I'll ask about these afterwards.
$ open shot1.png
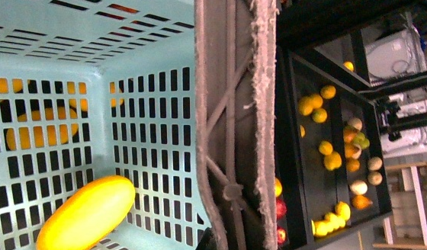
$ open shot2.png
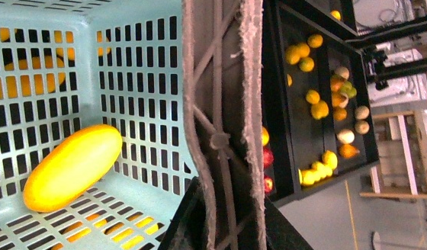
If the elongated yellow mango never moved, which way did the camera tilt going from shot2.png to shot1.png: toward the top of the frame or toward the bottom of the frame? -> toward the top of the frame
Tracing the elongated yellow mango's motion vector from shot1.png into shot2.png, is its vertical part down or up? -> up
